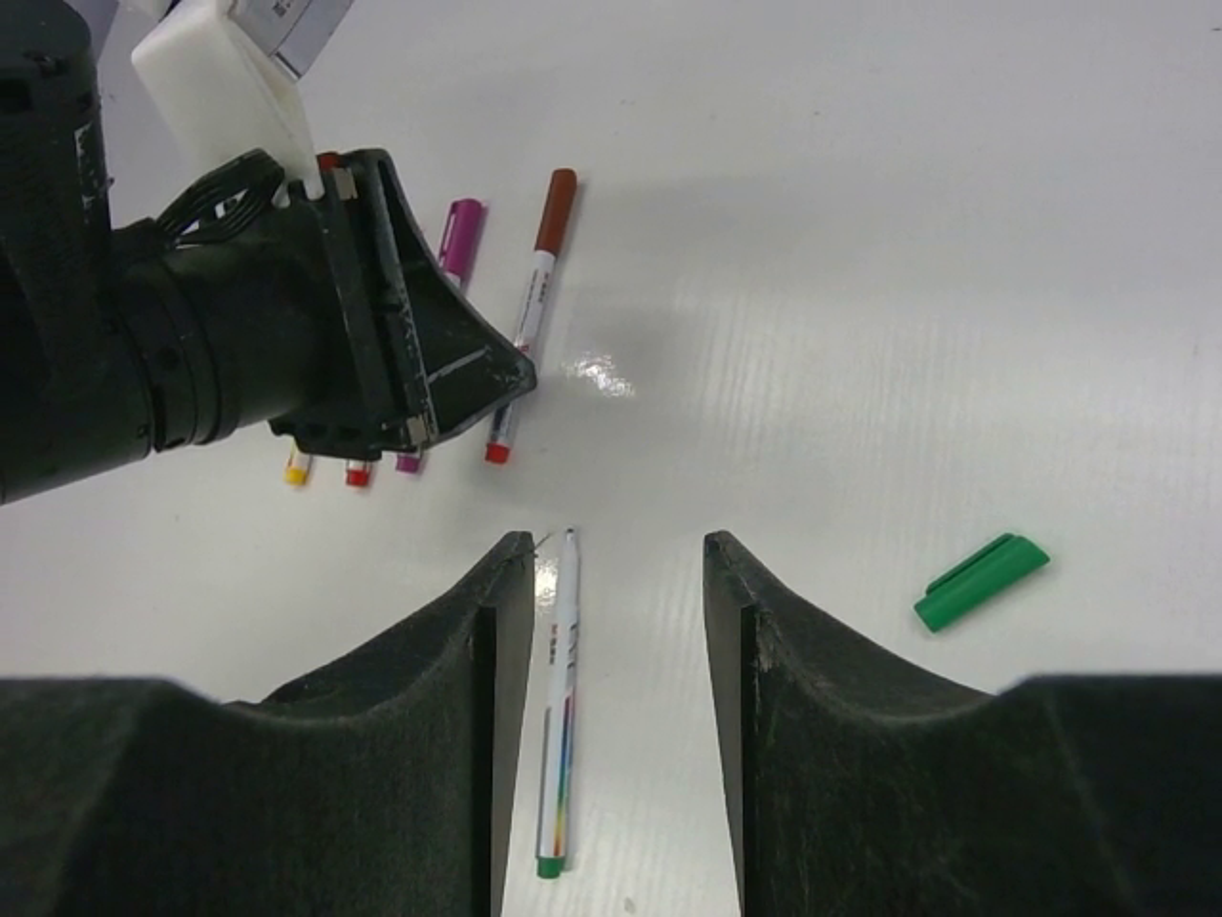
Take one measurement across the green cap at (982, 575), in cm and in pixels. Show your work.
Actual size ≈ 4.0 cm
Edge pixels: (919, 616), (1032, 544)
Apparent size = √((1032 − 919)² + (616 − 544)²) = 134 px
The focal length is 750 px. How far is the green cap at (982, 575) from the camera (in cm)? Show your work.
Depth = focal length × actual size / apparent size = 750 × 4.0 / 134 = 22.4 cm
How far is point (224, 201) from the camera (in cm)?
22.3
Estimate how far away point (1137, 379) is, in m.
0.233
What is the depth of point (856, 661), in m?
0.083
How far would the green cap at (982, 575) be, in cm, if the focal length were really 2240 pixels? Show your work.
Depth = focal length × actual size / apparent size = 2240 × 4.0 / 134 = 66.9 cm
